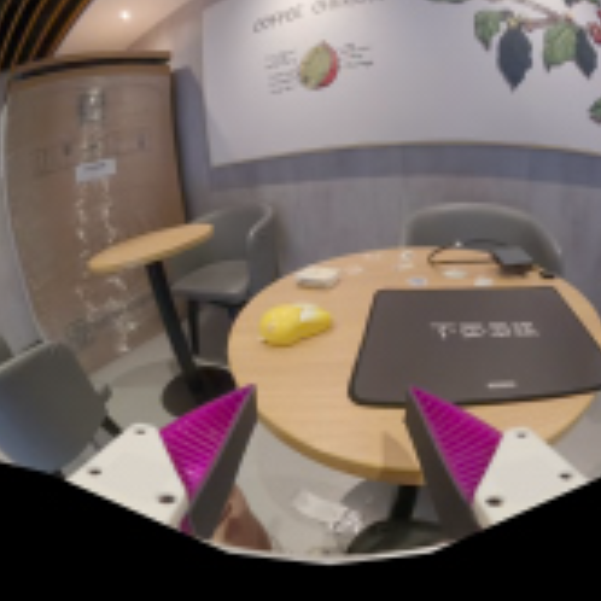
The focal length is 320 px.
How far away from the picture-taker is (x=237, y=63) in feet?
4.779

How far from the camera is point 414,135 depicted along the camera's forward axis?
126.7cm

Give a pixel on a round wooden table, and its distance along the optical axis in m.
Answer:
(320, 378), 0.326 m

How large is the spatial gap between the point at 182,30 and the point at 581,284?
2.989 meters

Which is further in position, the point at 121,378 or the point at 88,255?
the point at 121,378

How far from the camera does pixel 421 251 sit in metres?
0.642

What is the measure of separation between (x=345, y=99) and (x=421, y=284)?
1.264m

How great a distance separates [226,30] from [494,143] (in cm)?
167.4

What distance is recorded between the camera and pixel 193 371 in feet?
4.846

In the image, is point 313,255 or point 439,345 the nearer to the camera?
point 439,345

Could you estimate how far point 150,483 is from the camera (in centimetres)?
7.2

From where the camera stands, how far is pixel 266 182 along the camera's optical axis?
1.805 m

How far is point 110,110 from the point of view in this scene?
140.8 cm

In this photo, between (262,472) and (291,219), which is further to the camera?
(291,219)

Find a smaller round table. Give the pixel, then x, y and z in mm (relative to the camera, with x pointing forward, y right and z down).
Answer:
(150, 248), at (1060, -555, -182)

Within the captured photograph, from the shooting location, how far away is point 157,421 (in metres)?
1.364

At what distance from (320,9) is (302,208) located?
1170 mm

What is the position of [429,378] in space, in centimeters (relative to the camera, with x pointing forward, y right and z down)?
(29.1, 12.6, 7.9)

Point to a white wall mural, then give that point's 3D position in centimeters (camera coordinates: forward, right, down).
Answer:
[443, 45], at (95.4, 61.5, -113.9)

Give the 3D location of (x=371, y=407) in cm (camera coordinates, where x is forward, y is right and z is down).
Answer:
(27.6, 6.3, 9.9)
